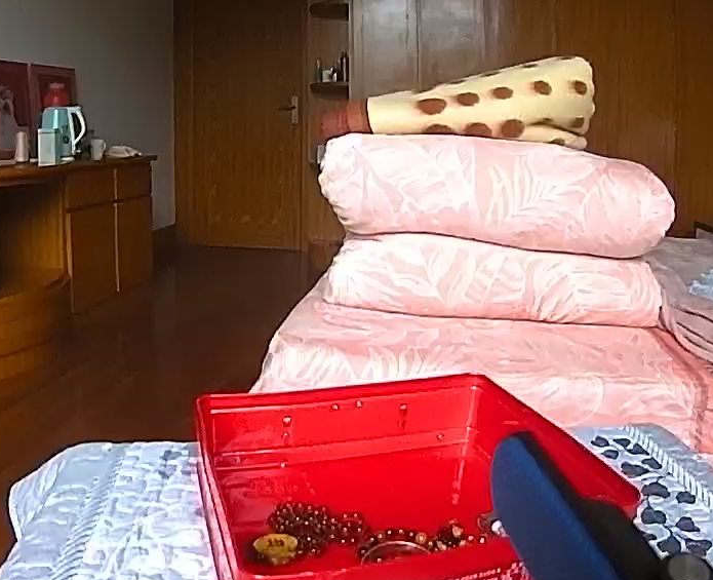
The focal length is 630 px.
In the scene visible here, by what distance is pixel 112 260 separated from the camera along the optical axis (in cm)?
263.5

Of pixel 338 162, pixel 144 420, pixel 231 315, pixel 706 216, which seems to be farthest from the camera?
pixel 706 216

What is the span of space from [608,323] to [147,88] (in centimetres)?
351.3

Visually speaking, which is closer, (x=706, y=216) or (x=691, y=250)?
(x=691, y=250)

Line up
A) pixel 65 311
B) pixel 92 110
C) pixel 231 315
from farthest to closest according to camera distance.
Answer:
1. pixel 92 110
2. pixel 231 315
3. pixel 65 311

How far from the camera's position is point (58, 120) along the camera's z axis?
224.0 cm

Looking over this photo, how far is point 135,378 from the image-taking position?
1.96 m

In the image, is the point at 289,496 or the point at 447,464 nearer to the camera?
the point at 289,496

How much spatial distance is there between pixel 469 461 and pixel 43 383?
1693 mm

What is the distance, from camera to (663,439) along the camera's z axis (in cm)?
56.6

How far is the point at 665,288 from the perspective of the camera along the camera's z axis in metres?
1.14

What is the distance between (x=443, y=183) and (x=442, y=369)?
329 mm

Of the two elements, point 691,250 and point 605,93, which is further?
point 605,93

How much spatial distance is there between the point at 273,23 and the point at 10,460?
3.41 meters

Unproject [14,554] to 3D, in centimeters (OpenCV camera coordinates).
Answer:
(-22.1, 18.3, 35.3)

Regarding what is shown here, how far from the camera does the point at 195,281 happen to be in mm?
3302

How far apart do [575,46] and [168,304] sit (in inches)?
104.21

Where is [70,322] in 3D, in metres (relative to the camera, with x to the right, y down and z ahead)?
(-1.104, 0.135, 2.274)

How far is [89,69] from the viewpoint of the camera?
3069mm

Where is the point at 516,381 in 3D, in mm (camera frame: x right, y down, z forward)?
(241, 135, 916)

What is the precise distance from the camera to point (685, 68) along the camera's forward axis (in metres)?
3.23

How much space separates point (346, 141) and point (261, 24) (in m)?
3.25

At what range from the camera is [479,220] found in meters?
1.08
